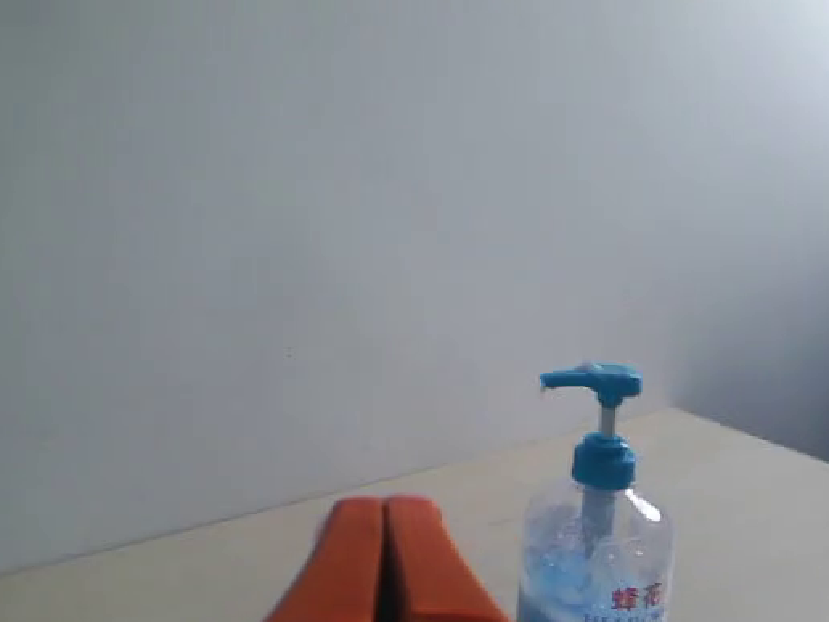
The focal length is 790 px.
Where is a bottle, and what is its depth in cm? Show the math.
Pixel: (596, 587)
Edges: (525, 537), (670, 551)
Size in pixels = √((670 - 525)² + (551 - 537)²) = 146 px
Actual size ≈ 8.2 cm
Distance from the camera = focal length × actual size / size in pixels = 790 × 8.2 / 146 = 44.4 cm
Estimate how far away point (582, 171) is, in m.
0.961
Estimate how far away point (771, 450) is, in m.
1.025
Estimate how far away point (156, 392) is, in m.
0.729
